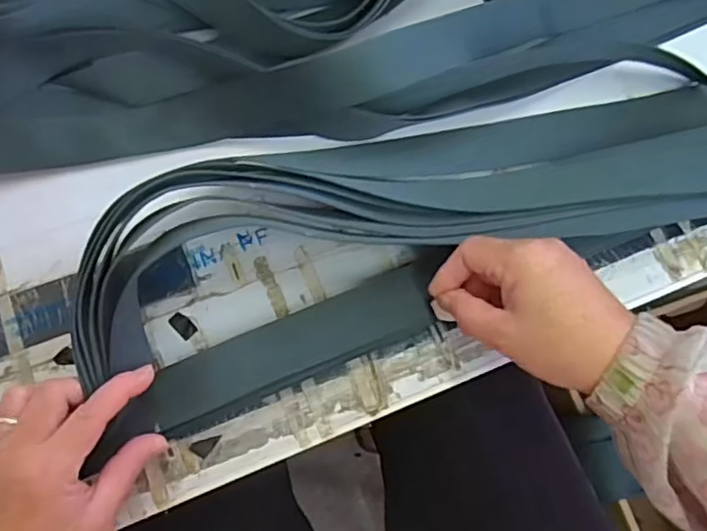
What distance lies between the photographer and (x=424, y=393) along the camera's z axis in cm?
45.2

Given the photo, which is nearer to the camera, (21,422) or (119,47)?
(21,422)

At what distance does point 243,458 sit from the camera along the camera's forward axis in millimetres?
430

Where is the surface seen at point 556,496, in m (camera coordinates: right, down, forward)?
(0.151, 0.173, 0.506)

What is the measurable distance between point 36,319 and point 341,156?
0.801ft

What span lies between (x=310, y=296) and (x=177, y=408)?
0.118 meters

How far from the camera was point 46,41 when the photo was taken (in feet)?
1.461

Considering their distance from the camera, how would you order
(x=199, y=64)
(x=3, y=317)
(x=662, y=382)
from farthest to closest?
(x=199, y=64), (x=3, y=317), (x=662, y=382)

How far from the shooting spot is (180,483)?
42.2 cm

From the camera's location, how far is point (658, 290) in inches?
19.07

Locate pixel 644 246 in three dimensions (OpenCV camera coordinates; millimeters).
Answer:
(211, -15, 490)

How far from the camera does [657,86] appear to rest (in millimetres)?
522

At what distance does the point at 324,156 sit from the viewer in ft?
1.550

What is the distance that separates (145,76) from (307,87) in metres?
0.125

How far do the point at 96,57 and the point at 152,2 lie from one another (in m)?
0.059

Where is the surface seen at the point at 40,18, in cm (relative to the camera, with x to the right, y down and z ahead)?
(-22.3, -17.5, 43.5)

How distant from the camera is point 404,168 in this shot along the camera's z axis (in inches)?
19.07

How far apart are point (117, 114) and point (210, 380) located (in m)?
0.219

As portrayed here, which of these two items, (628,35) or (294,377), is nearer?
(294,377)

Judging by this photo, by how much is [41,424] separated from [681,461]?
0.337 meters

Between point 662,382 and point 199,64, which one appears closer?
point 662,382

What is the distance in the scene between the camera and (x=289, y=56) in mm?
483

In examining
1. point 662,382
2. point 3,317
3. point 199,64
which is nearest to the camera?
point 662,382
